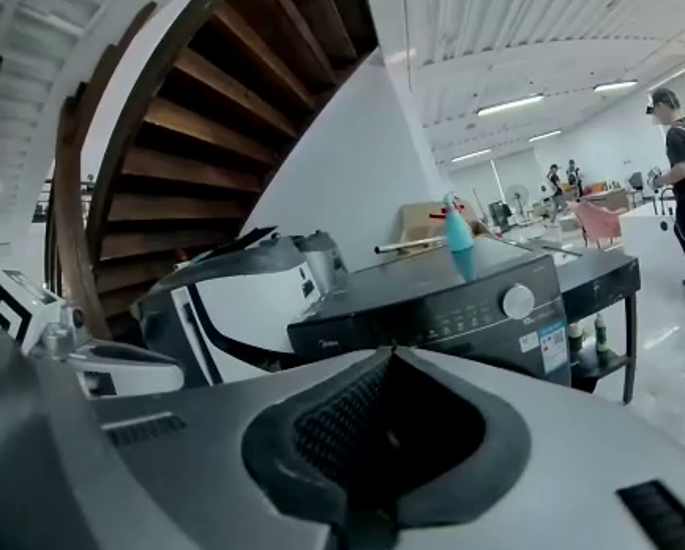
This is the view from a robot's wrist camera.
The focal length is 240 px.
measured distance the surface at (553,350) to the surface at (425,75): 2.83m
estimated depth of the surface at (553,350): 0.37m
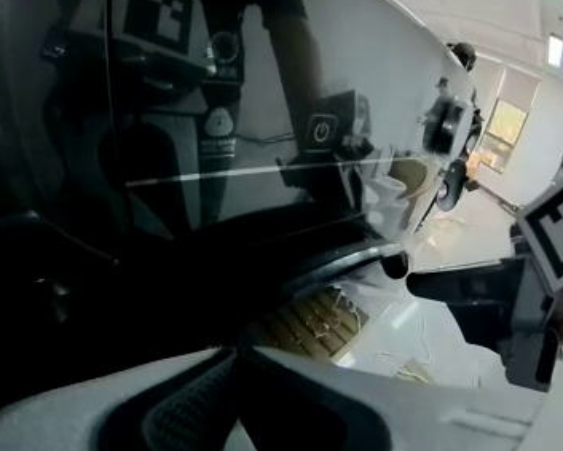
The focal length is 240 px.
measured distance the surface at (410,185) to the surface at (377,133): 0.11m
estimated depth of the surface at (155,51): 0.05m
